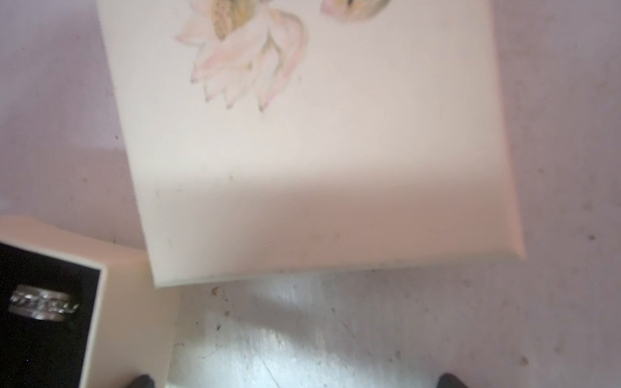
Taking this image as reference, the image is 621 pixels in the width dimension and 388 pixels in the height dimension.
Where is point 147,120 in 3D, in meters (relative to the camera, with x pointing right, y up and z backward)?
(-0.045, 0.019, -0.085)

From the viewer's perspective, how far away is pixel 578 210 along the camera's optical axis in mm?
86

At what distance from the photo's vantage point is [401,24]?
0.067 meters

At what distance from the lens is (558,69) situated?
0.283 feet

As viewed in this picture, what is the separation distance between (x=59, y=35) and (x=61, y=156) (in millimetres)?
50

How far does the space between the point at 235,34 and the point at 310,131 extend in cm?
2.9

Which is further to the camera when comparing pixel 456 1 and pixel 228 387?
pixel 228 387

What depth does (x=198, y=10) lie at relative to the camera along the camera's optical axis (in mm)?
79

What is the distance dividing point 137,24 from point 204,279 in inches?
2.64

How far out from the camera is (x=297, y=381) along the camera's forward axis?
0.375ft

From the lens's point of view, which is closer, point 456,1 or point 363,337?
point 456,1

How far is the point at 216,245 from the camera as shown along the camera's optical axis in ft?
0.262

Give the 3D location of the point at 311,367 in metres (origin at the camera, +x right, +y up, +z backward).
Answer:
(0.000, -0.061, -0.112)

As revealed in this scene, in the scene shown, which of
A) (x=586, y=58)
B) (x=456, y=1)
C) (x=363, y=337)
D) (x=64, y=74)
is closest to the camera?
(x=456, y=1)

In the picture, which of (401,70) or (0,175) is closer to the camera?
(401,70)

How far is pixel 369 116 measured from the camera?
0.069 m

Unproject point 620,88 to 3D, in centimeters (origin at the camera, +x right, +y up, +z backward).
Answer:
(7.7, 2.4, -8.3)

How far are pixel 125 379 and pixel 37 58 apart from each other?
145 millimetres

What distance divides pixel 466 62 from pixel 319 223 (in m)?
0.042

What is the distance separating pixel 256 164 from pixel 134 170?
39 mm

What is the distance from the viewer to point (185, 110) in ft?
0.268

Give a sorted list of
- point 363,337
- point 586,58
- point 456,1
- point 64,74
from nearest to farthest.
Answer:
point 456,1
point 586,58
point 363,337
point 64,74

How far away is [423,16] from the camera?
0.066 metres
